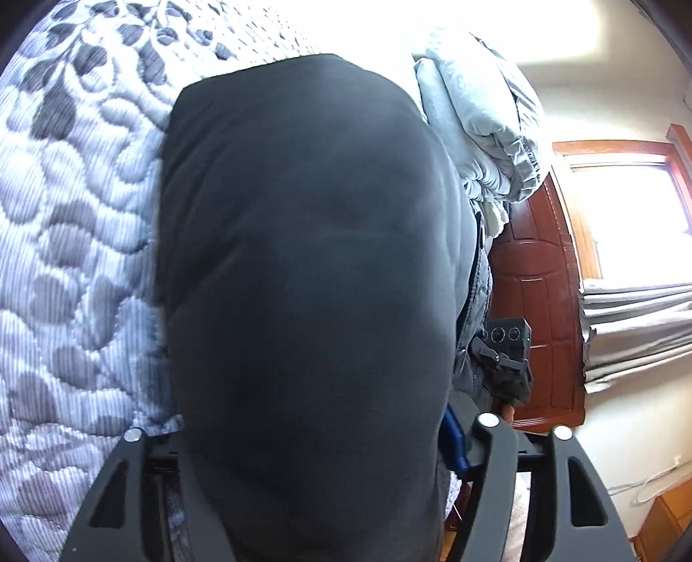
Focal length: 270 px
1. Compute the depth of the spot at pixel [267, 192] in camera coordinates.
0.064 metres.
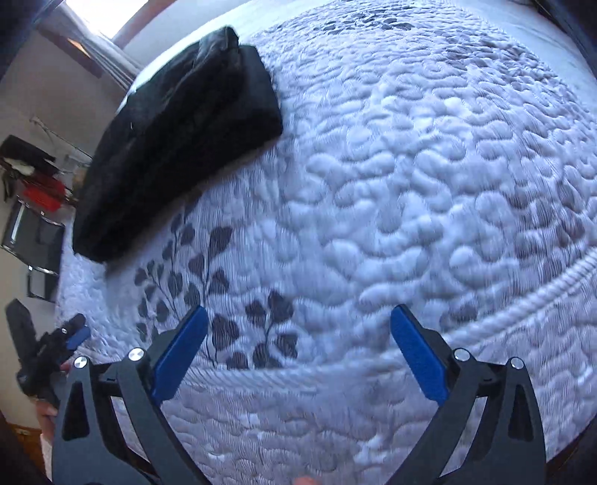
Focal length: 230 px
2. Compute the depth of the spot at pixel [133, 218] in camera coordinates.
0.200 metres.
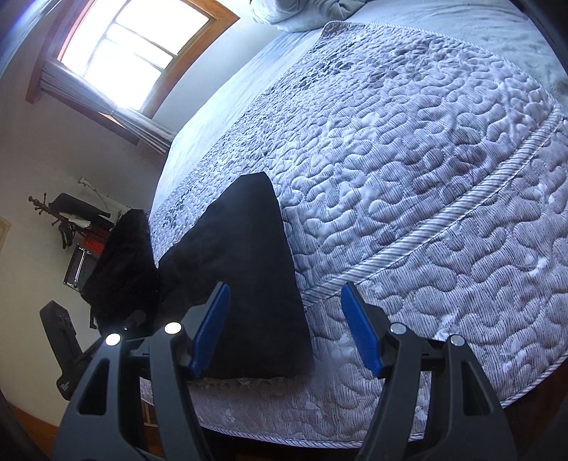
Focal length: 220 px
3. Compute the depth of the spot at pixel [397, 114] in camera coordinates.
0.194 metres.
